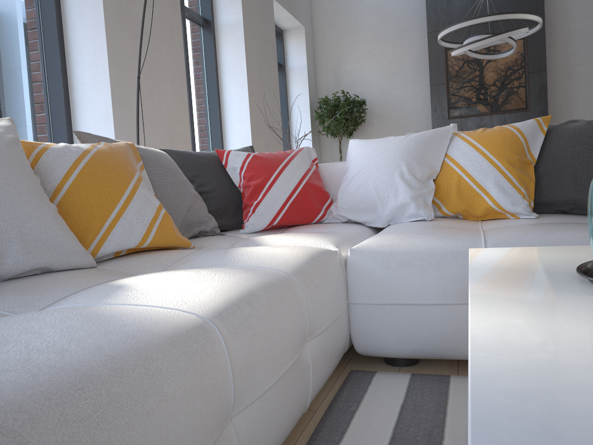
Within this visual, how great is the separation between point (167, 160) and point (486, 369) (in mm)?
1785

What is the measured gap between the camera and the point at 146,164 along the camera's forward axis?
1.89 meters

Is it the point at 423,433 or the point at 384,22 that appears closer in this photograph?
the point at 423,433

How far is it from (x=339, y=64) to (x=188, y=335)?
7.71 m

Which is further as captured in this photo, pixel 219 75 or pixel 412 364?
pixel 219 75

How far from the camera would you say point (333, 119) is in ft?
25.6

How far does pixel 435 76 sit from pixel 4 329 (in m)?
7.28

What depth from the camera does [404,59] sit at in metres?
7.65

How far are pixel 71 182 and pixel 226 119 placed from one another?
14.1ft

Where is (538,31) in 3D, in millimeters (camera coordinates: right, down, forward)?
(3197, -2517, 6774)

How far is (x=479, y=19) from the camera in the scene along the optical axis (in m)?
4.83

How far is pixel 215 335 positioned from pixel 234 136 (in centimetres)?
498

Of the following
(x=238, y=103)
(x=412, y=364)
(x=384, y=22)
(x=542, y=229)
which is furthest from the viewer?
(x=384, y=22)

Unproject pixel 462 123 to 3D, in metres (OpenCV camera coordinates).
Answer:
(2.32, -1.38, 7.17)

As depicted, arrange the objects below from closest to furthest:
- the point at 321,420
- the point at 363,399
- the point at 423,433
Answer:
the point at 423,433 < the point at 321,420 < the point at 363,399

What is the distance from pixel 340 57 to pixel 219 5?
2831 millimetres

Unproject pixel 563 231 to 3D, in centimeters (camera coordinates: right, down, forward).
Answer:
(78, 3, 151)

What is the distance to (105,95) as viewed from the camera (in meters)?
3.42

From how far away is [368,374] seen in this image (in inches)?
63.1

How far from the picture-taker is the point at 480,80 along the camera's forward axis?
23.1 ft

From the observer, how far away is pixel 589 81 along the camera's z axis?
272 inches

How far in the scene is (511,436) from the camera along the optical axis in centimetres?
31

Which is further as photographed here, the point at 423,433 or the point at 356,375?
the point at 356,375
